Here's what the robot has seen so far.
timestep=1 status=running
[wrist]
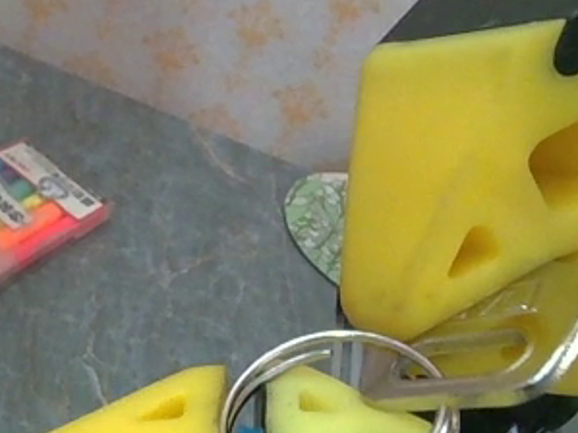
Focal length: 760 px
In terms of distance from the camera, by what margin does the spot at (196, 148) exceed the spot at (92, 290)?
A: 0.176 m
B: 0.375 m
A
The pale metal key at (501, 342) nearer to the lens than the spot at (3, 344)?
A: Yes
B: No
A
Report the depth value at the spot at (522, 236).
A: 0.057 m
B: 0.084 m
B
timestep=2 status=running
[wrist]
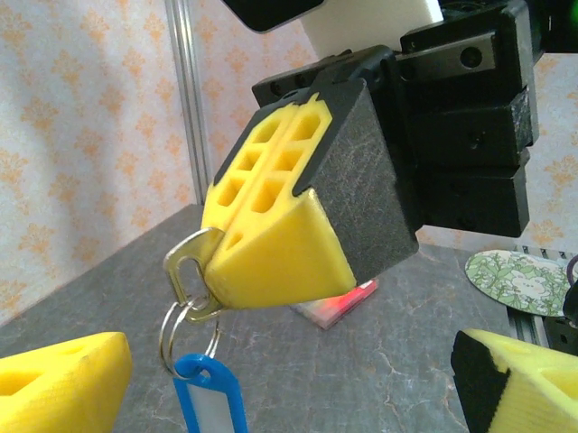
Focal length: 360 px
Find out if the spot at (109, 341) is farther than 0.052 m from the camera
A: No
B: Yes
B
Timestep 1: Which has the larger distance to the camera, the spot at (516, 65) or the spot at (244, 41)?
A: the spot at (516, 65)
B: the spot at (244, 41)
B
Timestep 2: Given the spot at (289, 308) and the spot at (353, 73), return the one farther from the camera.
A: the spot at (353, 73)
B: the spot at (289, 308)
B
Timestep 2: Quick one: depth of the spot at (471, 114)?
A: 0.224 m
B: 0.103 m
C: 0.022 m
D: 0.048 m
B
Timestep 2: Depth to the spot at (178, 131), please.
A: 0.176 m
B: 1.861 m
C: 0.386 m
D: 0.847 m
D
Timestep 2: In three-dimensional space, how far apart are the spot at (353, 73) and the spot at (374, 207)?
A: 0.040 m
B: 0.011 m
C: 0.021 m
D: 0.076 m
A
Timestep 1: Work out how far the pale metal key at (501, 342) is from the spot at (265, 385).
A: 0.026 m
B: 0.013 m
A
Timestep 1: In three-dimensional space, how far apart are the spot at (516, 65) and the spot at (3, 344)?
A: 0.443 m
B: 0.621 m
A
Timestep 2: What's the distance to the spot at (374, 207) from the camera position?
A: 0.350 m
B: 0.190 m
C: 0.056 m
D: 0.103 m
D
